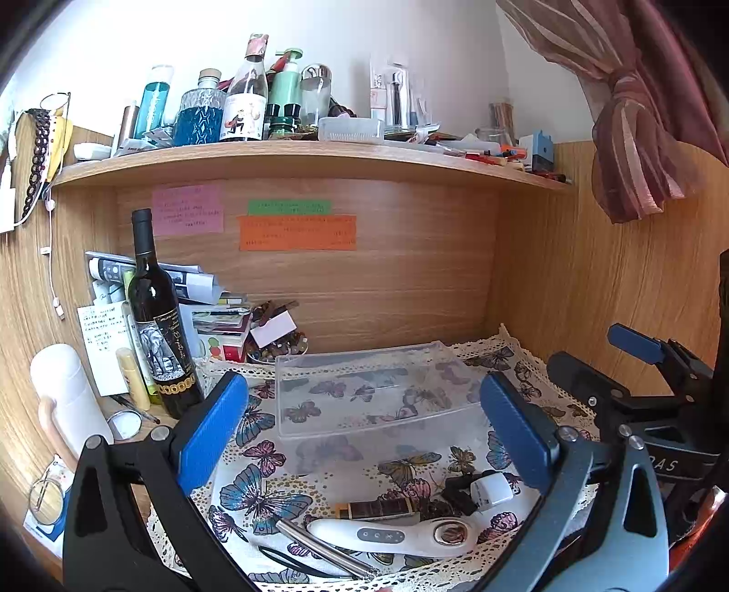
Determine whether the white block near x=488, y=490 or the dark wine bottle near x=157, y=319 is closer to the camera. The white block.
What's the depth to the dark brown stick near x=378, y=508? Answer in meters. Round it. Around 0.22 meters.
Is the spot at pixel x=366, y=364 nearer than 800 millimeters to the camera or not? Yes.
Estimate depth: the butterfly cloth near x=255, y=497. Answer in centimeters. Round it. Around 22 centimeters.
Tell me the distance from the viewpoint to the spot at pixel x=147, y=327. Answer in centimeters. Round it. Around 26 centimeters.
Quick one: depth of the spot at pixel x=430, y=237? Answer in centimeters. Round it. Around 54 centimeters.
